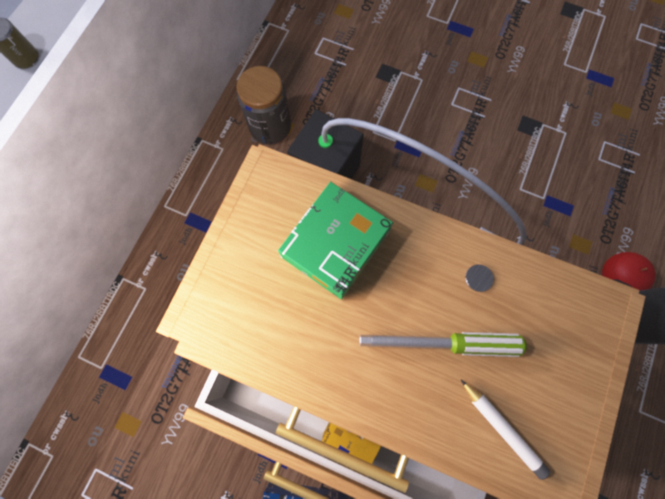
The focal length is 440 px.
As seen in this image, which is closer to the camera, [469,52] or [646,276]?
[646,276]

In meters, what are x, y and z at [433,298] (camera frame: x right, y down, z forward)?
(0.088, 0.043, 0.381)

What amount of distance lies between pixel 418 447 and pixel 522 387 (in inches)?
3.93

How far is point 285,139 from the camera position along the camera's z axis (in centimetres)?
85.0

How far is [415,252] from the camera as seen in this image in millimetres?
392

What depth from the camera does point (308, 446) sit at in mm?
410

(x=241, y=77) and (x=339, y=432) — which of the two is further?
(x=241, y=77)

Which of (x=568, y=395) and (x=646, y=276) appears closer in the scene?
(x=568, y=395)

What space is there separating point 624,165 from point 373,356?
744mm

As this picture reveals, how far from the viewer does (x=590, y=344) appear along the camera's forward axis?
371 millimetres

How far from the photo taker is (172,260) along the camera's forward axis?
2.588 feet

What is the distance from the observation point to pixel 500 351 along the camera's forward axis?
354 millimetres

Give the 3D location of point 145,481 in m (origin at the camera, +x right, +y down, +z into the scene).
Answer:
(-0.298, 0.371, 0.696)

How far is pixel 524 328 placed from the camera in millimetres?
374

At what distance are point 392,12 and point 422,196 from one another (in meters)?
0.422

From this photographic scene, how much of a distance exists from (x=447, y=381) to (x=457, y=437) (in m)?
0.043

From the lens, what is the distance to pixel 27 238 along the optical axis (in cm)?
55.2
